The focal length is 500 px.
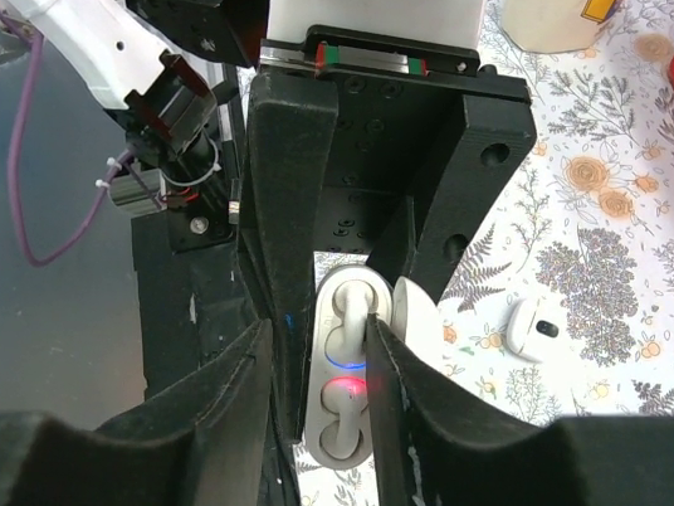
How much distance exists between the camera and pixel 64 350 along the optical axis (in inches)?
19.06

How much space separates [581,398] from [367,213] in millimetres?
339

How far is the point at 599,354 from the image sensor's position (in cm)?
43.1

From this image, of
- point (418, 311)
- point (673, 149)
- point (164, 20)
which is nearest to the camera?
point (418, 311)

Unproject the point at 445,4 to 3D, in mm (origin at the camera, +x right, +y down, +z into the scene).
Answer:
(28, -64, 129)

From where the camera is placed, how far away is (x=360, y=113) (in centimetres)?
13.9

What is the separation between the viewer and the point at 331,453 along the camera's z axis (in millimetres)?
157

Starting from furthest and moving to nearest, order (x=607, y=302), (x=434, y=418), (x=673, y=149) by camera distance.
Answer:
(x=673, y=149)
(x=607, y=302)
(x=434, y=418)

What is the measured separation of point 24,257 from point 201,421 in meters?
0.56

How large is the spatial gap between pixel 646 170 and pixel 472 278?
21.0 centimetres

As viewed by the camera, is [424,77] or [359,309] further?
[359,309]

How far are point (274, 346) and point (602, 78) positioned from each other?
533 millimetres

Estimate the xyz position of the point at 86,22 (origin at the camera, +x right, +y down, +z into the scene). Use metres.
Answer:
(-0.186, -0.171, 0.362)

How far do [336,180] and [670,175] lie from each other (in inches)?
18.28

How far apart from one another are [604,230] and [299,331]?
1.369ft

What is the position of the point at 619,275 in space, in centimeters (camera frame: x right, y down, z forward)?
(25.9, 2.0, 45.6)

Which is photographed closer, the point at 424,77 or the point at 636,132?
the point at 424,77

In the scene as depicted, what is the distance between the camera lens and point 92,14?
0.36 meters

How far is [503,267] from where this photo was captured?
1.544 feet

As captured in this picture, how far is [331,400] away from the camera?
15.3 centimetres

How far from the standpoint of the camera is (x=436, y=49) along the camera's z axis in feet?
0.44

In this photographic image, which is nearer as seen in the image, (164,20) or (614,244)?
(164,20)

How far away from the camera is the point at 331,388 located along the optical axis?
0.15 metres
